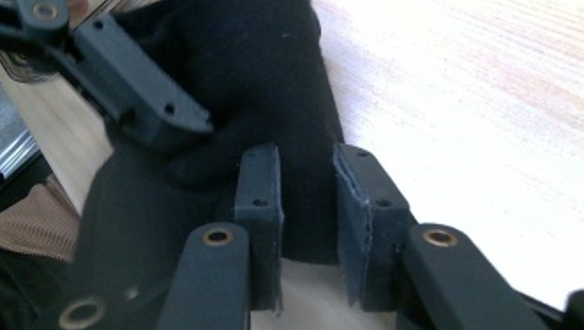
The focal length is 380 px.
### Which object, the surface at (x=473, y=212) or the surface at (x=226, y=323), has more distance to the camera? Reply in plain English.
The surface at (x=473, y=212) is deeper.

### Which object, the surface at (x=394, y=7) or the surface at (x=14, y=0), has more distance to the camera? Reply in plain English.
The surface at (x=394, y=7) is deeper.

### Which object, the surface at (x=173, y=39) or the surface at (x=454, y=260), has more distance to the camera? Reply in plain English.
The surface at (x=173, y=39) is deeper.

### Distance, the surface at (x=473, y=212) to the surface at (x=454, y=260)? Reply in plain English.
Best guess: 5cm.

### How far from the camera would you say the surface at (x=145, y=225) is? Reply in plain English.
Maybe 9cm.

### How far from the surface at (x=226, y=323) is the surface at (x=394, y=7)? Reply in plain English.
It's about 13cm.

